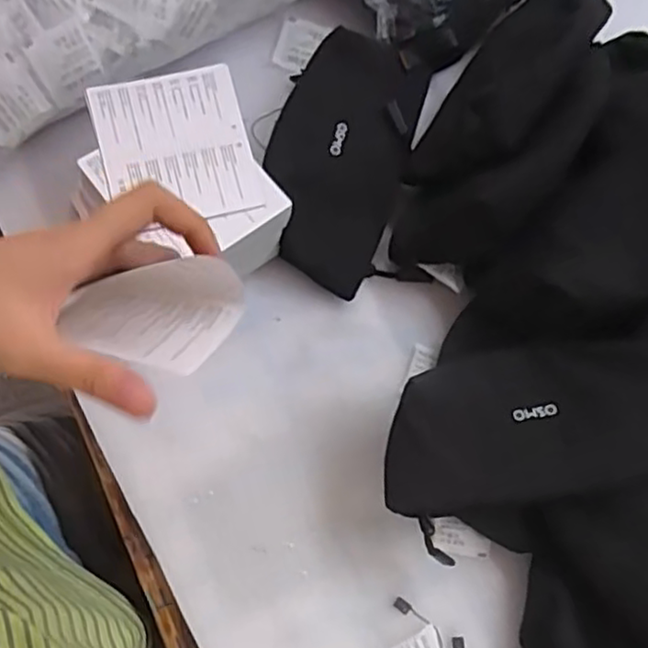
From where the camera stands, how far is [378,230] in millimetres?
501

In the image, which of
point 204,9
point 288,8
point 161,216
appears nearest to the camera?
point 161,216

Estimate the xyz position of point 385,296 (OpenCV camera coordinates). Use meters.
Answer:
(0.043, -0.017, 0.496)

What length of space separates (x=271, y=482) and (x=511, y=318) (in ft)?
0.613

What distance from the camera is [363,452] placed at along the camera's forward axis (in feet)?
1.475

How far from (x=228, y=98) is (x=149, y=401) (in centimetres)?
25.6

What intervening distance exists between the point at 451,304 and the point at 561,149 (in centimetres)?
11.8

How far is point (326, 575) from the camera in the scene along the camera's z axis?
416 millimetres

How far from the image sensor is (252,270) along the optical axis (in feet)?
1.548

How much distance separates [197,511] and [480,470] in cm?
17.8

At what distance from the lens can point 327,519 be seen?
1.405 feet

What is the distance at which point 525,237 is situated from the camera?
45.7 centimetres

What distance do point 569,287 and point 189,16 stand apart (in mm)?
305

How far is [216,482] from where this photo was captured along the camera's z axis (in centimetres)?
42.9

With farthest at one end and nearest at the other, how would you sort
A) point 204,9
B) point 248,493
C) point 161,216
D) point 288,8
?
point 288,8
point 204,9
point 248,493
point 161,216

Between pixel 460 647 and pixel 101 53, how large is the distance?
44.5cm

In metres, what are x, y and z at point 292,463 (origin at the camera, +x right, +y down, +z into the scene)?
(-0.021, 0.093, 0.441)

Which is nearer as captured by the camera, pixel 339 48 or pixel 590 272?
pixel 590 272

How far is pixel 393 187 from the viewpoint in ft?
1.674

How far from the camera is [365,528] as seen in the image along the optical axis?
42.9 centimetres

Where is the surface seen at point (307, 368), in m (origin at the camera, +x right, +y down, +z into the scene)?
(-0.012, 0.032, 0.470)

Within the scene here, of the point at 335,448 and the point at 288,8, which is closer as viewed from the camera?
the point at 335,448
